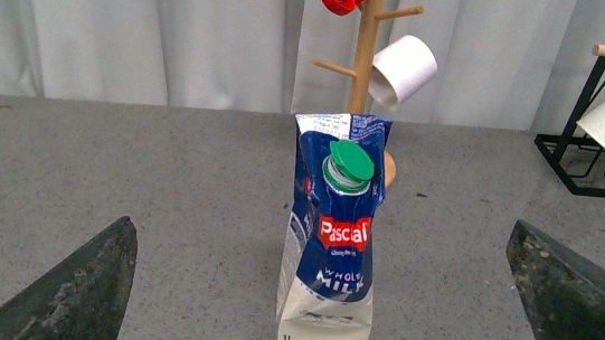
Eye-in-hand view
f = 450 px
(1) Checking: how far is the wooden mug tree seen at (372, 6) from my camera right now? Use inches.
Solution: 18.4 in from the camera.
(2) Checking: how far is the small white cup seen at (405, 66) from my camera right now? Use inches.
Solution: 20.1 in from the camera.
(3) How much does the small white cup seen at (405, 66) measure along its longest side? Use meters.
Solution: That's around 0.089 m.
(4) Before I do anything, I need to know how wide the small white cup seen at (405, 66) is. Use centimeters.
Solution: 6.2 cm, roughly.
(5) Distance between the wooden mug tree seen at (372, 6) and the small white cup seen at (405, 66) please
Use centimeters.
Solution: 8.4 cm
